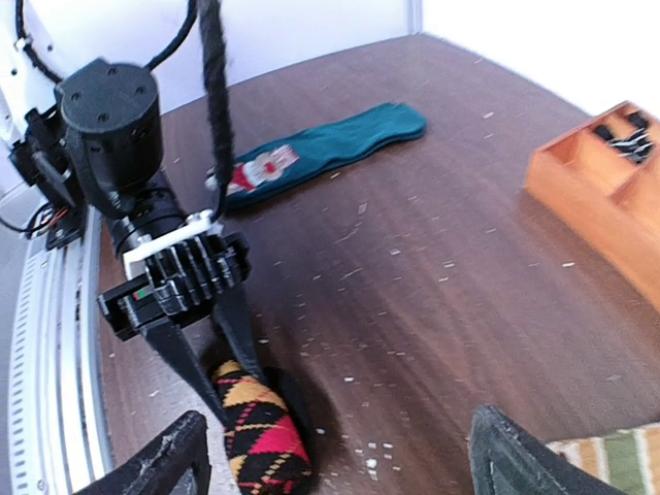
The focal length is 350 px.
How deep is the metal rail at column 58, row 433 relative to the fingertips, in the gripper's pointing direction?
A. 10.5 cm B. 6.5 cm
B
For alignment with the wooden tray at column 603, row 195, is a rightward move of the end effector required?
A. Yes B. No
A
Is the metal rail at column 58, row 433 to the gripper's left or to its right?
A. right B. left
B
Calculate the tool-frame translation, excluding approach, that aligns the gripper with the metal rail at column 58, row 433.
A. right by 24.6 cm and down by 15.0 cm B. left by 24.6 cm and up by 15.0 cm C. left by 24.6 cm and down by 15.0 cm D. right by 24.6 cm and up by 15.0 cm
C
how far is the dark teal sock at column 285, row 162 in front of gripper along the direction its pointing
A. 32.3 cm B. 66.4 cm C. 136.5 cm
A
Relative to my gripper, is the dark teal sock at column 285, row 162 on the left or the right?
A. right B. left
B
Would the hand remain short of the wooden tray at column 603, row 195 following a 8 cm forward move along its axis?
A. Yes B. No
A
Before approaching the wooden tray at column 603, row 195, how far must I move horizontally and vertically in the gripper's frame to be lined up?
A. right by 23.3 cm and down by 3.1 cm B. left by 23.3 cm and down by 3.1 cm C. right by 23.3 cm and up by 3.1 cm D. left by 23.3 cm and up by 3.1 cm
C
